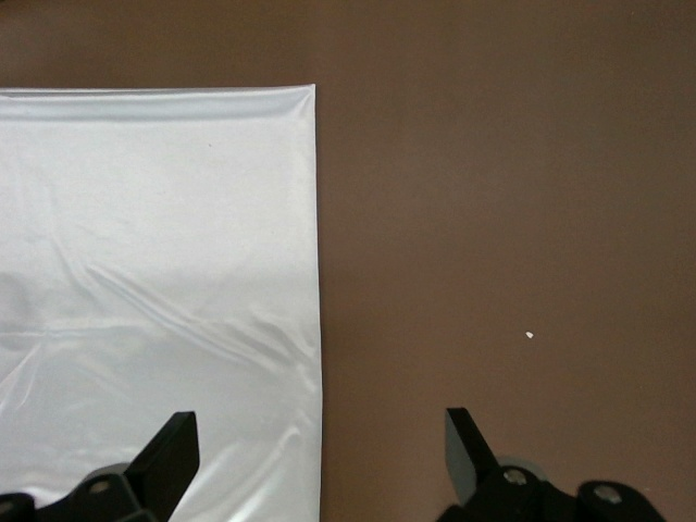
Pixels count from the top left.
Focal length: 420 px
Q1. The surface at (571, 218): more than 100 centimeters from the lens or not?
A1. No

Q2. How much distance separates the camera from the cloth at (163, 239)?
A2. 60.8 centimeters

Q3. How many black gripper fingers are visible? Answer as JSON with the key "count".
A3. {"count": 2}

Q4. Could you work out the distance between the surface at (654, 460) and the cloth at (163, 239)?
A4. 79.1 centimeters

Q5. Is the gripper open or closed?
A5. The gripper is open.

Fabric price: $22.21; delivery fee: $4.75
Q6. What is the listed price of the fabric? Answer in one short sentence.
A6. The fabric price is $22.21.

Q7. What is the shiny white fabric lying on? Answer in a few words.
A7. On a brown surface

